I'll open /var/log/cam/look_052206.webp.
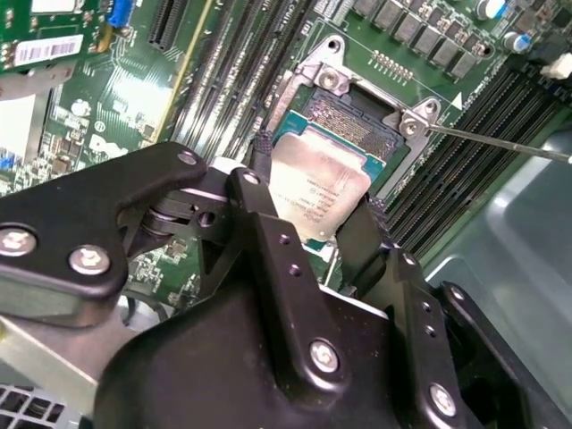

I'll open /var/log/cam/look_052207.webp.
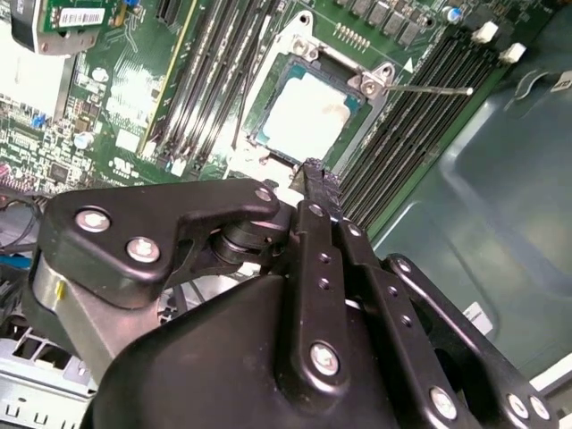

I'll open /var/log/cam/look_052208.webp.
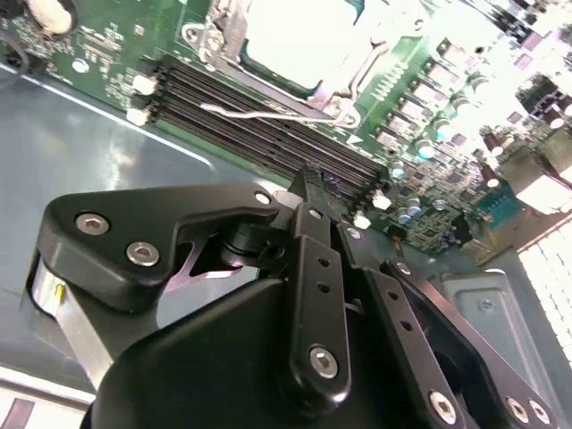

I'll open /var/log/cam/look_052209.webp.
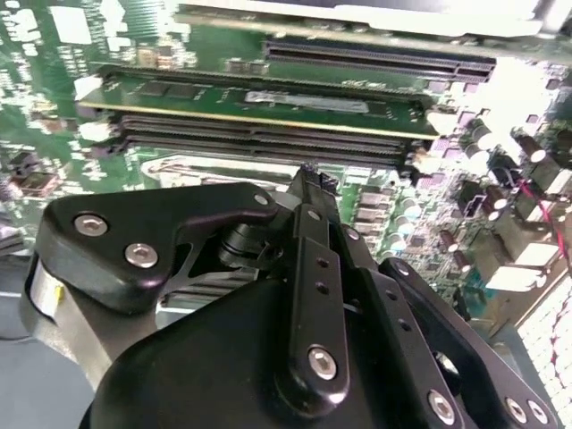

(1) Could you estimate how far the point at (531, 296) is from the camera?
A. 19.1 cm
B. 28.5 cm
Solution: A
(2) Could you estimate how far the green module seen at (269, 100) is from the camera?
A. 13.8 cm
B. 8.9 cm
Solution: A
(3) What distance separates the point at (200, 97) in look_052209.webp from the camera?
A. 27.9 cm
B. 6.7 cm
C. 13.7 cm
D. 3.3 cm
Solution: C
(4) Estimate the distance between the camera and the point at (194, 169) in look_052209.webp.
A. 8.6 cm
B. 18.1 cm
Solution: B
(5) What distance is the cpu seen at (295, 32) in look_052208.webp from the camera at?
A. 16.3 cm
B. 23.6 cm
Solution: A
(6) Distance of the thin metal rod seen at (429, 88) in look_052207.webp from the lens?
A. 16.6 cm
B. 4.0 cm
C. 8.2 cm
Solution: A
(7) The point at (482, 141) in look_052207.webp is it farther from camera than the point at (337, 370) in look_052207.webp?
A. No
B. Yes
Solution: B
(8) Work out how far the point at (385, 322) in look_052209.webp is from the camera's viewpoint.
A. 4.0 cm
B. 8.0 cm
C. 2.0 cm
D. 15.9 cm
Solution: B
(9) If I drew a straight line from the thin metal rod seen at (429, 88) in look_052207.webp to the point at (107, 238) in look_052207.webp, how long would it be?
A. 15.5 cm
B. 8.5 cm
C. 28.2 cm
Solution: A
